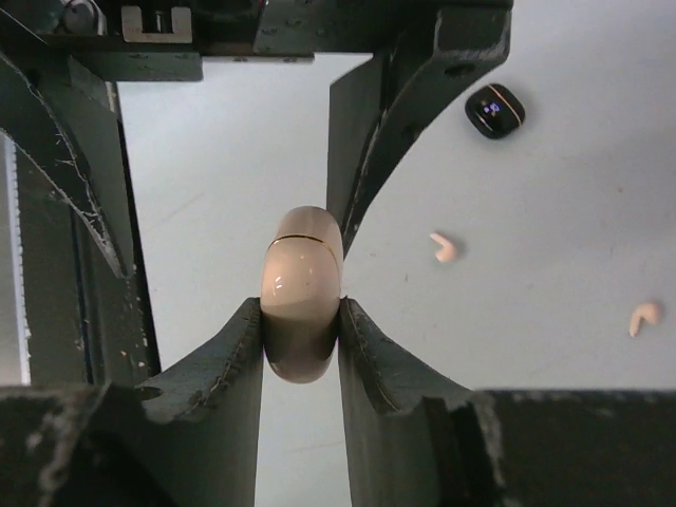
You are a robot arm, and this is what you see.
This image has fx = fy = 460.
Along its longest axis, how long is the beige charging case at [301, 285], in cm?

I make the beige charging case at [301, 285] about 5.4 centimetres.

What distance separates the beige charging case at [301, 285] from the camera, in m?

The camera is 0.122 metres from the beige charging case at [301, 285].

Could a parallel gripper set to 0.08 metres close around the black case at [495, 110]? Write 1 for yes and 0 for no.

1

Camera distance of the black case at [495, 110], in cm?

I'd estimate 42.3 centimetres.

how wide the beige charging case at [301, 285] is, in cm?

Approximately 2.2 centimetres.

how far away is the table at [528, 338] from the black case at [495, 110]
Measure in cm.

21.1 centimetres

